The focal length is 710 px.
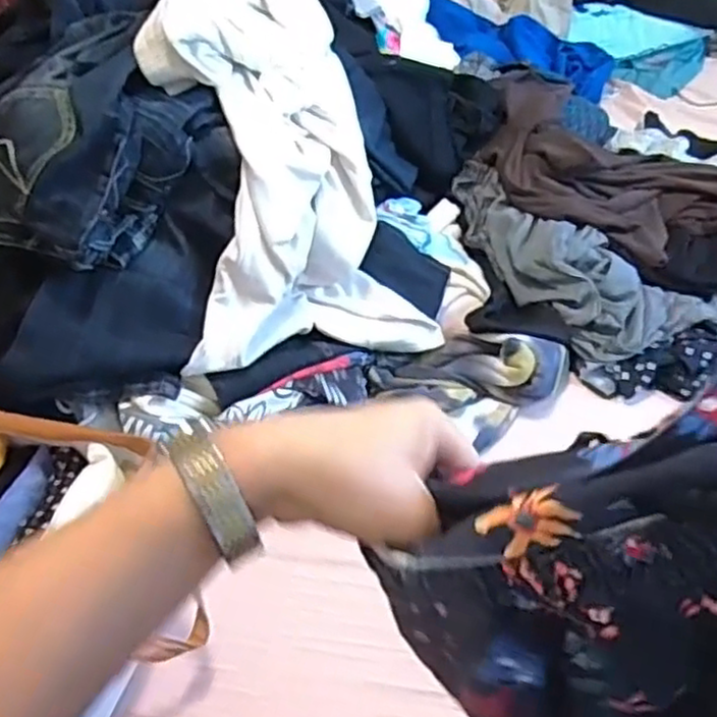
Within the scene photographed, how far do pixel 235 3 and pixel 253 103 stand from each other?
13.5cm

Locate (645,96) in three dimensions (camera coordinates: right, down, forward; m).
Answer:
(0.638, -0.584, 1.561)

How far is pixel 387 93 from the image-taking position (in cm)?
105.7

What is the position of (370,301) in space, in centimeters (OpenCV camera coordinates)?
(1.6, -7.7, 95.8)

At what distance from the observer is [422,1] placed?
60.14 inches

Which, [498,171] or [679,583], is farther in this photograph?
[498,171]

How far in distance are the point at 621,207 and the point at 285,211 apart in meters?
0.557

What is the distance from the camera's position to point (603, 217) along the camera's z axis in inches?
41.33

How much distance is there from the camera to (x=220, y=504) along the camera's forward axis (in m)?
0.324

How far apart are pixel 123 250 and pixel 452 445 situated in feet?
1.874

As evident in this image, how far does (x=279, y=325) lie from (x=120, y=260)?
0.204 m

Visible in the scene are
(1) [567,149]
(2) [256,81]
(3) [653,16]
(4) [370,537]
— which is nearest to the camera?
(4) [370,537]

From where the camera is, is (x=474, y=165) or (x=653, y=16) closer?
(x=474, y=165)

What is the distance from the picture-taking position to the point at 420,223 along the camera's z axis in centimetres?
109.7

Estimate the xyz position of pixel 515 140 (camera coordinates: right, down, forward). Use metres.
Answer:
(0.262, -0.364, 1.170)

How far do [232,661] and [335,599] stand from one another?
119mm

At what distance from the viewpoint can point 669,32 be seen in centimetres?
162.4

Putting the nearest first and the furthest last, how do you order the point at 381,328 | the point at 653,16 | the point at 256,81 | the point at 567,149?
the point at 256,81, the point at 381,328, the point at 567,149, the point at 653,16

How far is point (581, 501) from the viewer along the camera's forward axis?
0.288 metres

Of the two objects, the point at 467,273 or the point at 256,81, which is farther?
the point at 467,273

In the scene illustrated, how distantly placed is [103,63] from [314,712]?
719mm

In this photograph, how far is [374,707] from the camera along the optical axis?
0.747m

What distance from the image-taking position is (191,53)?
78.2cm
